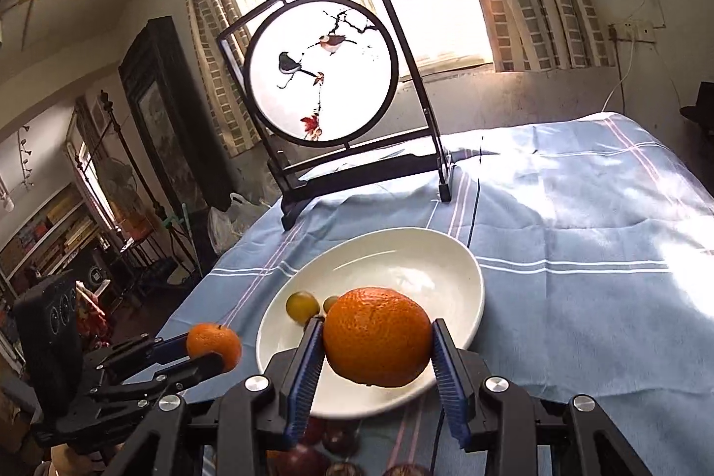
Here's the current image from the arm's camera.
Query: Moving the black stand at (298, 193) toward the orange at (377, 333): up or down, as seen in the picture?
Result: down
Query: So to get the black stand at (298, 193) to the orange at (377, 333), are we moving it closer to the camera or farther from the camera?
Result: closer
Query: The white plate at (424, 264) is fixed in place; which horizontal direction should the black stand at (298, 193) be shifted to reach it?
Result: right
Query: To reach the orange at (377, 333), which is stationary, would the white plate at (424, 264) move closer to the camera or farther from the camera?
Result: closer
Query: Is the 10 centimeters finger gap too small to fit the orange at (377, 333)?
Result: no
